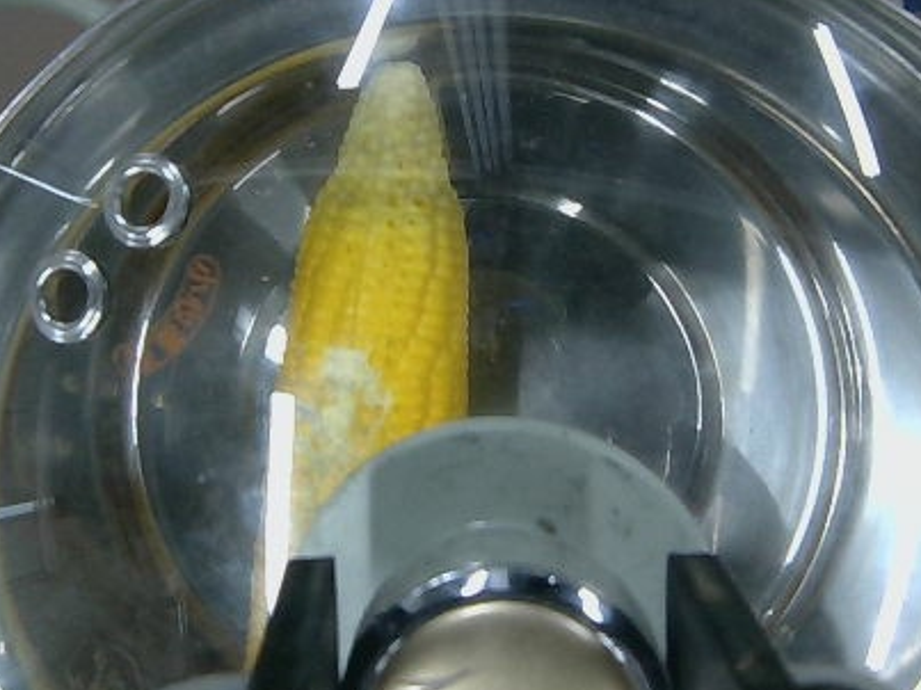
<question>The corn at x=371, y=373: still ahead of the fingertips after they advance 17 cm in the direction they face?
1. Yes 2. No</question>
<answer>2</answer>
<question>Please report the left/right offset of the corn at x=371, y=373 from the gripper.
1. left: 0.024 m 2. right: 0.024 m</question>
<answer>1</answer>
